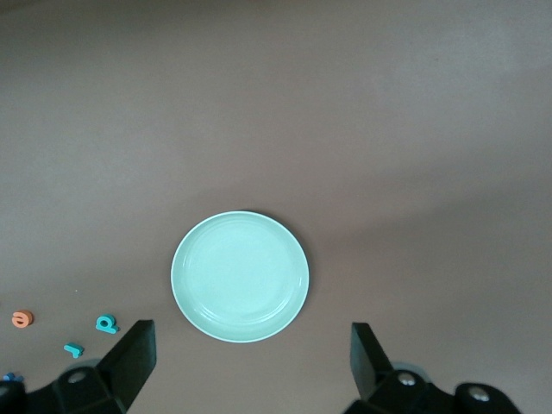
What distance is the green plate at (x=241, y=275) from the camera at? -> Approximately 50.1 centimetres.
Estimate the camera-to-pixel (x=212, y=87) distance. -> Approximately 46.1 centimetres.
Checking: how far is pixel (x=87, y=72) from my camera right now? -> Approximately 45.9 centimetres.
